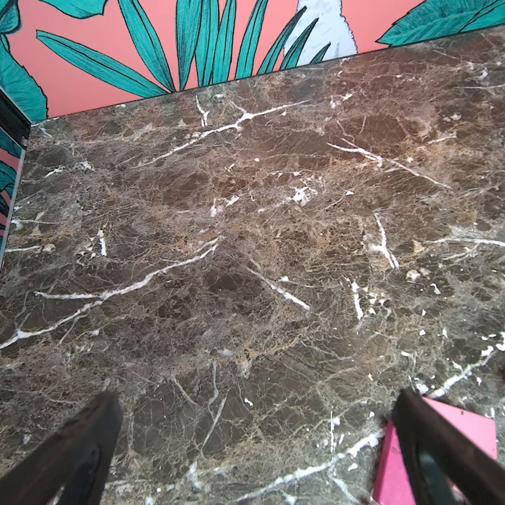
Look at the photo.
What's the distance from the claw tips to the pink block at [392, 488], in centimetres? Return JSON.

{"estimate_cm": 22.3}

